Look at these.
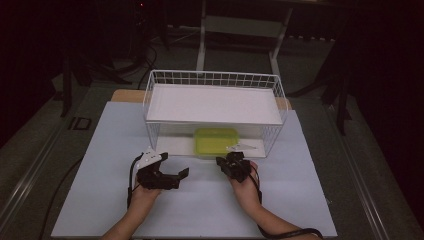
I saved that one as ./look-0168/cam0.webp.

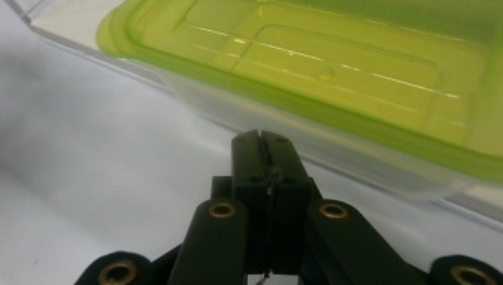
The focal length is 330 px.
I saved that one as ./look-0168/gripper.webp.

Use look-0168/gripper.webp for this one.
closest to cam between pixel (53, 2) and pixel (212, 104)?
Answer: Pixel (212, 104)
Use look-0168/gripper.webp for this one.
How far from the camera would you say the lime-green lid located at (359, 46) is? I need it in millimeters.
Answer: ~172 millimeters
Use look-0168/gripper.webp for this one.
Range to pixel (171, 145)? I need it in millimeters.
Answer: ~169 millimeters
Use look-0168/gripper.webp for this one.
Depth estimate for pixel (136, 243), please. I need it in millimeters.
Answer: ~144 millimeters
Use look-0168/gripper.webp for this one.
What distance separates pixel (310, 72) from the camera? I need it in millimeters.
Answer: ~168 millimeters
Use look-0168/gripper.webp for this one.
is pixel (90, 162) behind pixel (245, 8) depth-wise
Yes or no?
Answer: No
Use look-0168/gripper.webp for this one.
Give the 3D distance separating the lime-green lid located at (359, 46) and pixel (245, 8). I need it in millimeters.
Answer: ~72 millimeters
